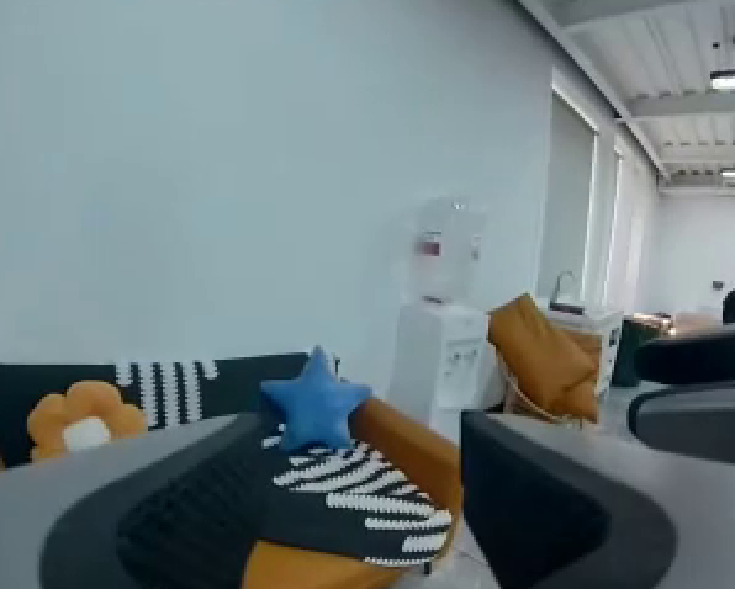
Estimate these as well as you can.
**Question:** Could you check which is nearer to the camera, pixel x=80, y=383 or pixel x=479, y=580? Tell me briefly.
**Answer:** The closer one is pixel x=80, y=383.

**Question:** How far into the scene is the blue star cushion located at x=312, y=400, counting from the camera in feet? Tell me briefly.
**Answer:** Roughly 3.9 ft from the viewpoint.

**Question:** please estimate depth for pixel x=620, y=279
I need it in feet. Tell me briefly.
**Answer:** That's 13.6 ft.

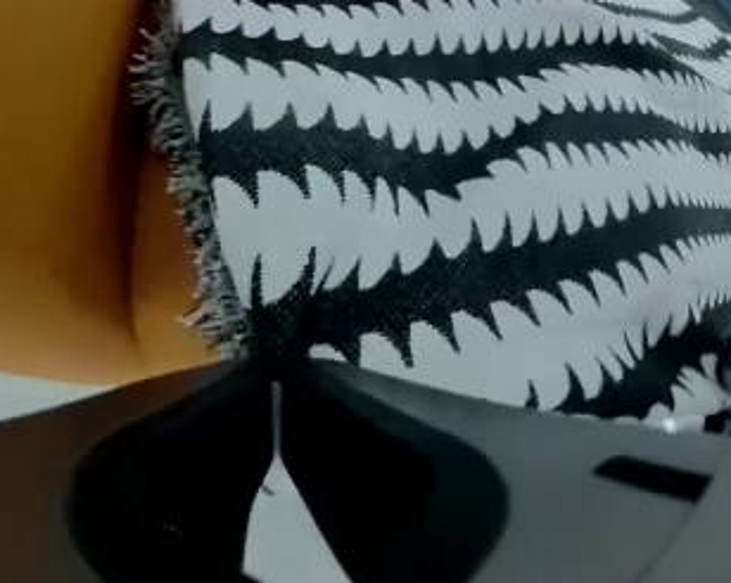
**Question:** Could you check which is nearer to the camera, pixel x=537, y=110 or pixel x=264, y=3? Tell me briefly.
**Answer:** The closer one is pixel x=264, y=3.

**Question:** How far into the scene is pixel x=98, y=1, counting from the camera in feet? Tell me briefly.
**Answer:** Roughly 0.3 ft from the viewpoint.

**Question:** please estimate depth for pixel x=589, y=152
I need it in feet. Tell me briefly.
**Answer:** That's 0.7 ft.

